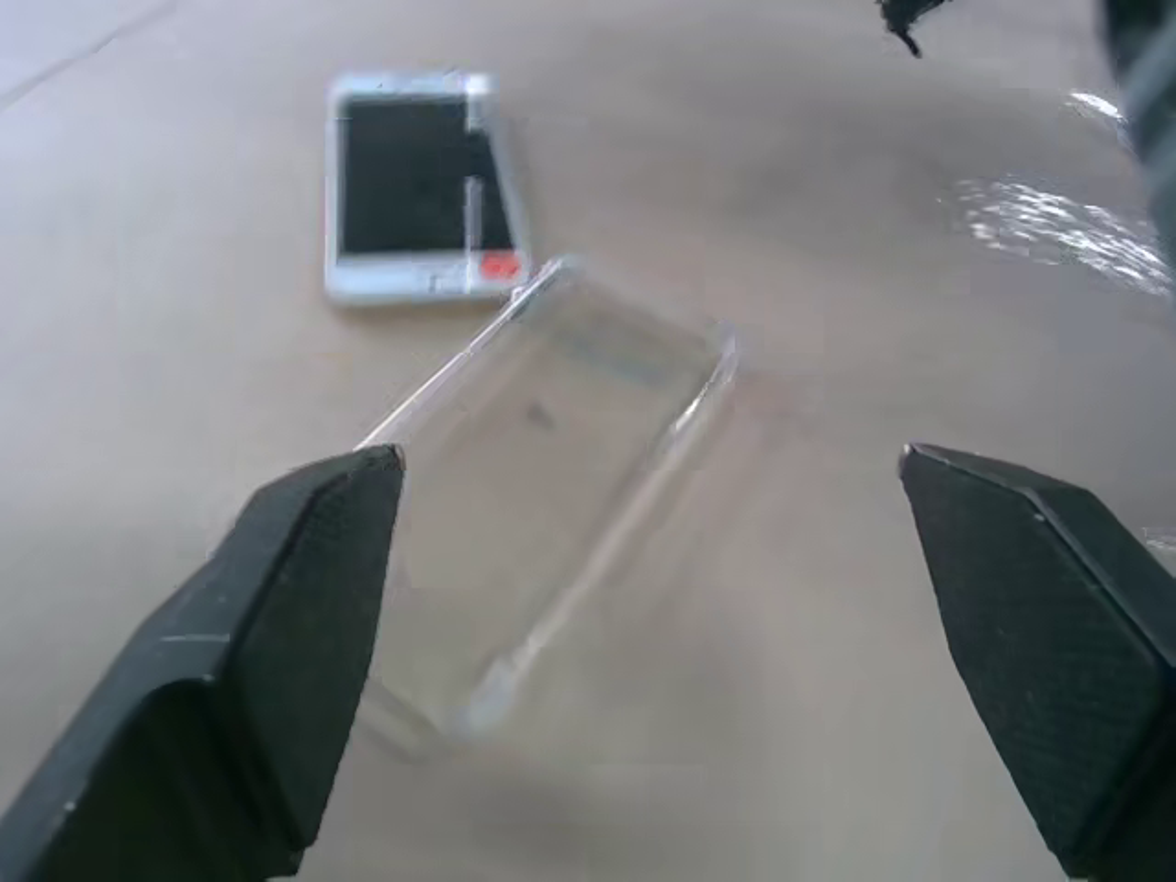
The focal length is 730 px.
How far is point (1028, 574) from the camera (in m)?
0.072
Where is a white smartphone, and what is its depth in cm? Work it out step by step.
Location: (427, 225)
Endpoints: (327, 190), (513, 186)
Size in the image = √((513 − 327)² + (190 − 186)²) = 186 px
Real size ≈ 5.3 cm
Depth = focal length × real size / size in the image = 730 × 5.3 / 186 = 20.8 cm
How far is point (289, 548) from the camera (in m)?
0.066
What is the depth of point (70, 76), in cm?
22.4
